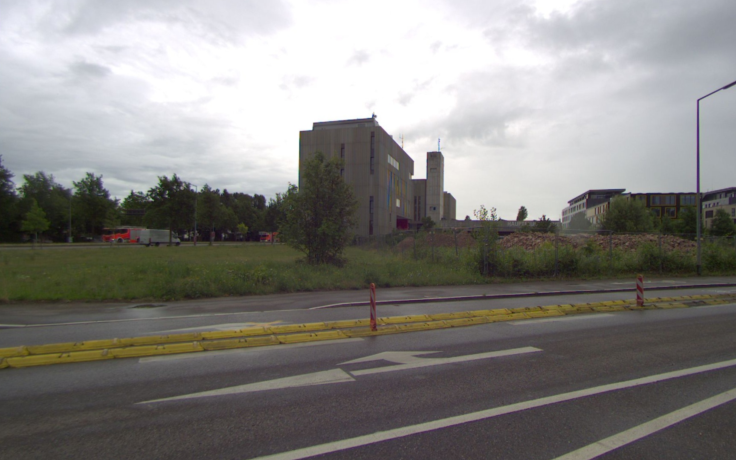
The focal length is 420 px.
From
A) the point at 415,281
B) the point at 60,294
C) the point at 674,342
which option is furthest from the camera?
the point at 415,281

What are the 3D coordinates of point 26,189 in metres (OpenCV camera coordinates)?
(-56.44, -6.37, 69.98)

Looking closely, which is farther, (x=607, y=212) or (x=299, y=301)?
(x=607, y=212)

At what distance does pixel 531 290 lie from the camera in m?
12.5

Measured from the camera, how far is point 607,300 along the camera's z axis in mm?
10509

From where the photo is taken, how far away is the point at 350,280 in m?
12.6

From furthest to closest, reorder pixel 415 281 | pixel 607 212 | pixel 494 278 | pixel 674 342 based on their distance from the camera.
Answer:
pixel 607 212 > pixel 494 278 > pixel 415 281 > pixel 674 342

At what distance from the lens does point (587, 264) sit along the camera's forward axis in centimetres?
1802

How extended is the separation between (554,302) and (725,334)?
10.9 ft

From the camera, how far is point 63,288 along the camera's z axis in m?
9.97

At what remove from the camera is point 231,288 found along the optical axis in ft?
36.1

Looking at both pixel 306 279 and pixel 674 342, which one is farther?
pixel 306 279

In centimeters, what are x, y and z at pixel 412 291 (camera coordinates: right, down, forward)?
(121, 163, 1147)

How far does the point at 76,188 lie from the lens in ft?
255

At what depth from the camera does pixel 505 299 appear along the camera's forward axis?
1103 cm

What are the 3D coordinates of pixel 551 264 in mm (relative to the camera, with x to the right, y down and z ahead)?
(7419, 1355, 16881)

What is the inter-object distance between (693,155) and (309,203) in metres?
18.9

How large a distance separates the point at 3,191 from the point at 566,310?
255 feet

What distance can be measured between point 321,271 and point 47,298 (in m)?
8.02

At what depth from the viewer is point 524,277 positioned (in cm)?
1571

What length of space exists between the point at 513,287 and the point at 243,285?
26.4 feet

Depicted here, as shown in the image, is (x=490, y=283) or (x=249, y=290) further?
(x=490, y=283)

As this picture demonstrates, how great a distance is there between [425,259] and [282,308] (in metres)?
14.0
